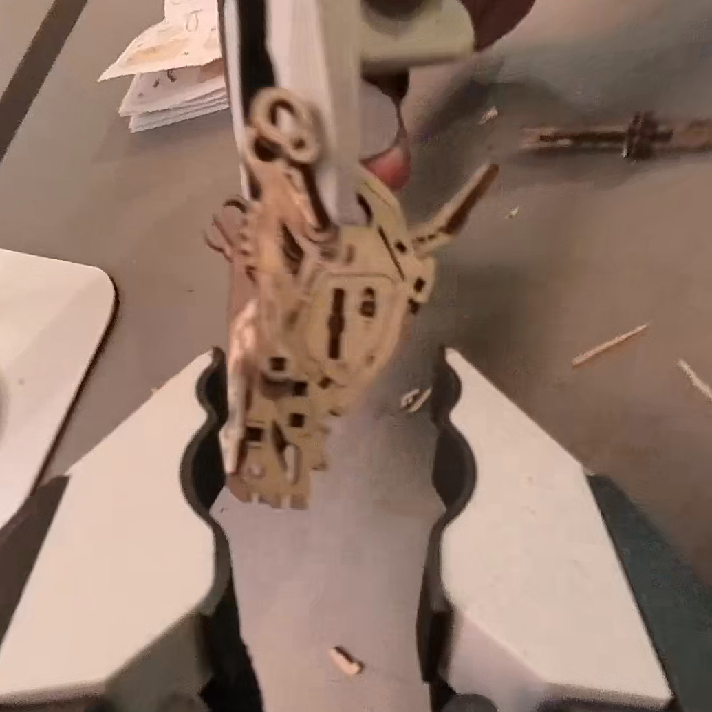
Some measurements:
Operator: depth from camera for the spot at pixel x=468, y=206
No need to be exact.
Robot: It's about 17 cm away.
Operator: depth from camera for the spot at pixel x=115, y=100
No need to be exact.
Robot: It's about 37 cm away.
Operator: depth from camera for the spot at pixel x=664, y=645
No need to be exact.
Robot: It's about 6 cm away.
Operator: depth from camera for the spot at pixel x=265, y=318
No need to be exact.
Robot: It's about 14 cm away.
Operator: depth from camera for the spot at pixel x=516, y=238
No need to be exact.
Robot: It's about 22 cm away.
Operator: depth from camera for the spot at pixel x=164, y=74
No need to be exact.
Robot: It's about 34 cm away.
